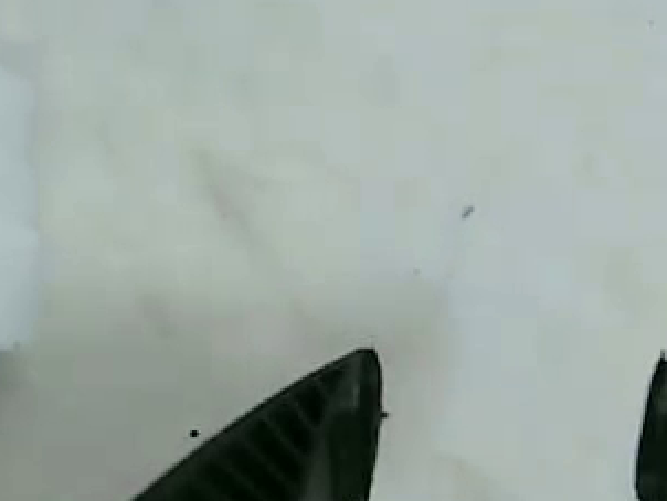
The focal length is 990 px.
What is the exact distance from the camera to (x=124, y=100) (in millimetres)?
170

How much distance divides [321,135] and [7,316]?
0.187 feet

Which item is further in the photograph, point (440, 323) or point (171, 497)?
point (440, 323)

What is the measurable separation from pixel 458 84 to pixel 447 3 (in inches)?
0.58

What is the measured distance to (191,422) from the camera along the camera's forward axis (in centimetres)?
16.4

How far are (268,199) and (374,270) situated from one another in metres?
0.021

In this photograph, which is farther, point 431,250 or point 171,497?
point 431,250

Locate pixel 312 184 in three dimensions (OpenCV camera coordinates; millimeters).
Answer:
(-3, -11, 170)

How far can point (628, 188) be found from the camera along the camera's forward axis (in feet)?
0.571

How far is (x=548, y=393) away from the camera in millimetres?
169

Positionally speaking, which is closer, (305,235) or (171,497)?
(171,497)

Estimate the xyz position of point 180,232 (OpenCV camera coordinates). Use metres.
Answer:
(-0.025, -0.003, 0.167)

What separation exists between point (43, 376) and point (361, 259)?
0.176 feet

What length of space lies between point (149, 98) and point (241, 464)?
7.7 centimetres

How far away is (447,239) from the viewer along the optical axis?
0.560 ft

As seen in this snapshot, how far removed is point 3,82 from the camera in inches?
6.60

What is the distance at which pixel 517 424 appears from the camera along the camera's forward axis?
6.61 inches

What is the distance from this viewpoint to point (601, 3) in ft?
0.582

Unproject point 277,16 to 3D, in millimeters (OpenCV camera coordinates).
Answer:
(-9, -40, 173)

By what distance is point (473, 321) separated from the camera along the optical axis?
16.9 centimetres
